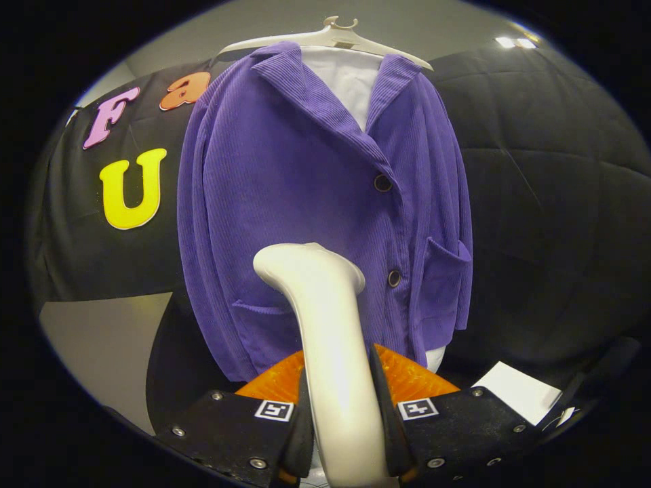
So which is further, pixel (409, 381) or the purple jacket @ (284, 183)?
The purple jacket @ (284, 183)
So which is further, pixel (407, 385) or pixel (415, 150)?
Pixel (415, 150)
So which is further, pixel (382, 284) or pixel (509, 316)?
Pixel (509, 316)
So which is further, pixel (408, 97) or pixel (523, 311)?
Pixel (523, 311)
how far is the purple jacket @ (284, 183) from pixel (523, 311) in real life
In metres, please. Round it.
0.81m
